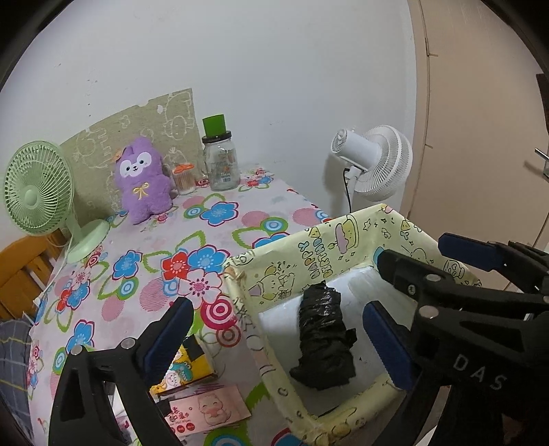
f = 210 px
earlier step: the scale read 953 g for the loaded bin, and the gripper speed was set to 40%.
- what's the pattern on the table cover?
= colorful flowers and round dots
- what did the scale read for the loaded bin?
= the scale read 953 g.
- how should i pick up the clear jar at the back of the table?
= grip it gently but firmly around the body and keep it upright, since it looks like glass.
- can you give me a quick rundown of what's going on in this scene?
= a black gripper is reaching in over a table that has a bright floral cover, with an open fabric bin holding a dark crumpled item. around it are a purple plush toy, a glass jar, a couple of small colorful packs and a green fan. a second, white fan stands behind the table near the wall.
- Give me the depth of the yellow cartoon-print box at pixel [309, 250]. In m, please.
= 0.205
